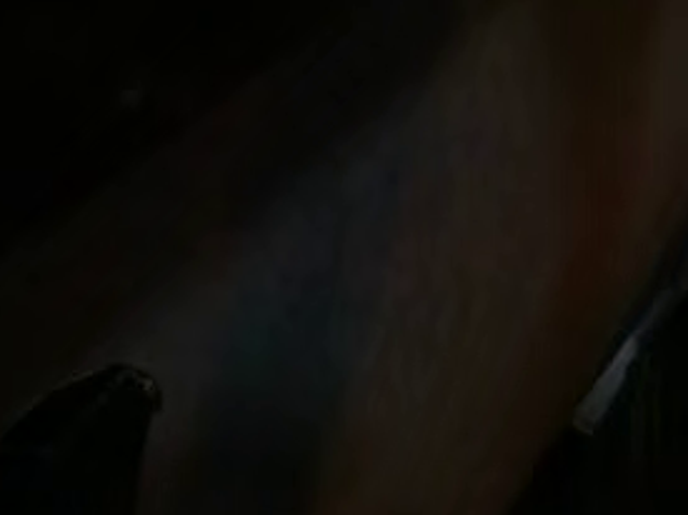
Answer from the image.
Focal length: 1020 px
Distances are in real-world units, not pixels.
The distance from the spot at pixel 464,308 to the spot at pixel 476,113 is 13.8 cm.
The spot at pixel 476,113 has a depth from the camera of 27.5 cm.
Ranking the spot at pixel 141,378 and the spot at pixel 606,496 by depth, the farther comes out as the spot at pixel 606,496.
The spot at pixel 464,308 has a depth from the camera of 39.9 cm.
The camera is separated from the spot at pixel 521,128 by 32.5 cm.
